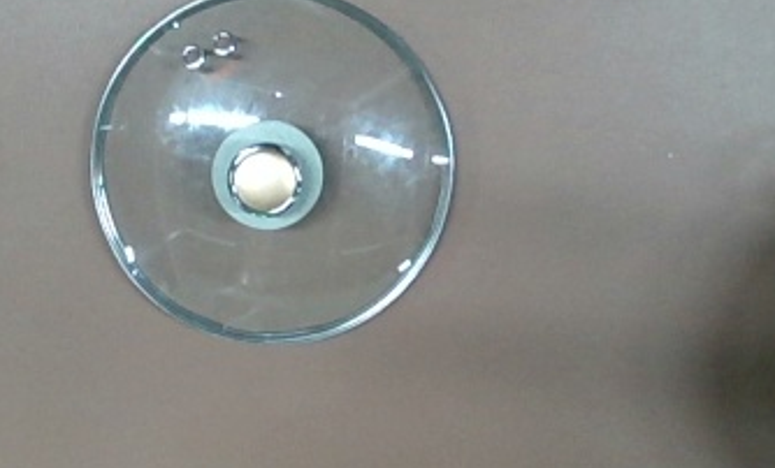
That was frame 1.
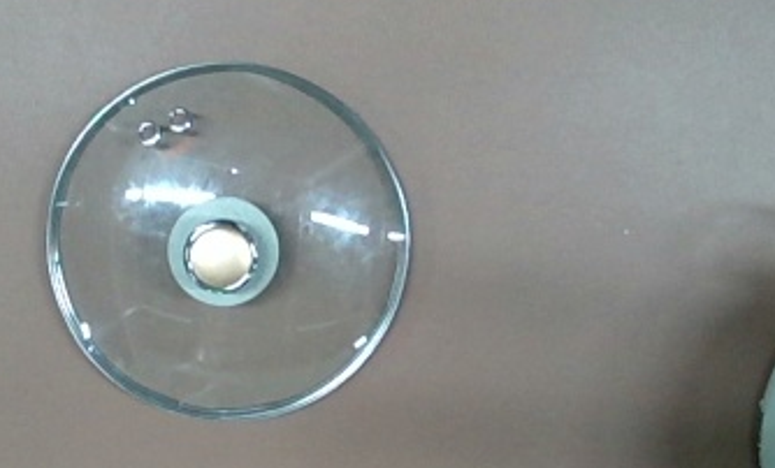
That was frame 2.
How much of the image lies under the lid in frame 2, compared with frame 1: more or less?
less
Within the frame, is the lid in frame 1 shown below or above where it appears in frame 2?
above
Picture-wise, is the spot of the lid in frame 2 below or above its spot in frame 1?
below
